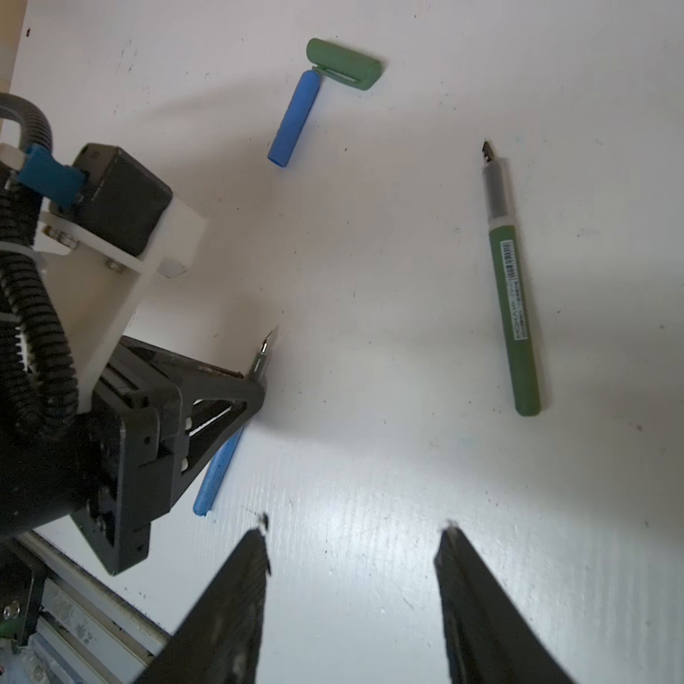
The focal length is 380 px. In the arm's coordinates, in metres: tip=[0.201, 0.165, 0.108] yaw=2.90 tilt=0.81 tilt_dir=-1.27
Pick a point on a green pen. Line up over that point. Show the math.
Green pen: at (511, 308)
Where the gripper would land: (450, 485)
Gap right in the picture ≈ 0.034 m
Gap up in the picture ≈ 0.073 m
Picture right, in the arm's axes = (cos(yaw), sin(yaw)) = (cos(2.90), sin(2.90)) = (-0.971, 0.239)
Picture up, in the arm's axes = (-sin(yaw), cos(yaw)) = (-0.239, -0.971)
Move = gap right × picture right + gap up × picture up = 0.034 × (-0.971, 0.239) + 0.073 × (-0.239, -0.971) = (-0.050, -0.063) m
Goal = tip + move = (0.201, 0.165) + (-0.050, -0.063) = (0.151, 0.102) m
Distance to move = √((-0.050)² + (-0.063)²) = 0.080 m
Lined up before moving (within 0.02 m)? 0.080 ≥ 0.02, so no
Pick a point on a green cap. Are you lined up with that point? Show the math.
Green cap: at (345, 61)
Where the gripper would land: (450, 485)
Gap right in the picture ≈ -0.046 m
Gap up in the picture ≈ 0.229 m
Picture right, in the arm's axes = (cos(yaw), sin(yaw)) = (cos(2.90), sin(2.90)) = (-0.971, 0.239)
Picture up, in the arm's axes = (-sin(yaw), cos(yaw)) = (-0.239, -0.971)
Move = gap right × picture right + gap up × picture up = -0.046 × (-0.971, 0.239) + 0.229 × (-0.239, -0.971) = (-0.010, -0.233) m
Goal = tip + move = (0.201, 0.165) + (-0.010, -0.233) = (0.191, -0.068) m
Distance to move = √((-0.010)² + (-0.233)²) = 0.233 m
Lined up (within 0.02 m)? 0.233 ≥ 0.02, so no
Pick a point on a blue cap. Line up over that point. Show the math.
Blue cap: at (294, 118)
Where the gripper would land: (450, 485)
Gap right in the picture ≈ -0.086 m
Gap up in the picture ≈ 0.210 m
Picture right, in the arm's axes = (cos(yaw), sin(yaw)) = (cos(2.90), sin(2.90)) = (-0.971, 0.239)
Picture up, in the arm's axes = (-sin(yaw), cos(yaw)) = (-0.239, -0.971)
Move = gap right × picture right + gap up × picture up = -0.086 × (-0.971, 0.239) + 0.210 × (-0.239, -0.971) = (0.033, -0.224) m
Goal = tip + move = (0.201, 0.165) + (0.033, -0.224) = (0.234, -0.059) m
Distance to move = √(0.033² + (-0.224)²) = 0.226 m
Lined up before moving (within 0.02 m)? 0.226 ≥ 0.02, so no
